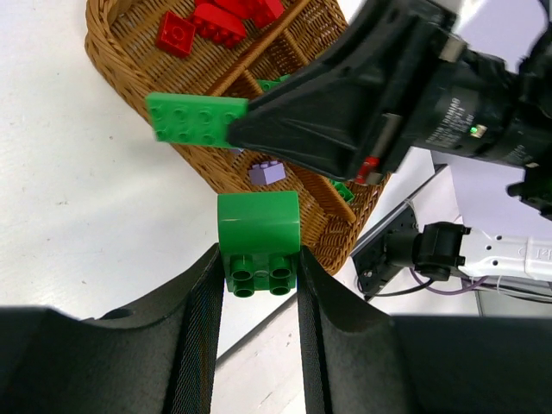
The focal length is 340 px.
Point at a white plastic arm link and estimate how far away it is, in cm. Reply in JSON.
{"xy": [509, 250], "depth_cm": 44.7}
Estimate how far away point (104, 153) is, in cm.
32.8
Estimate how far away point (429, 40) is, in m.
0.155
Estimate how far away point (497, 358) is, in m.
0.032
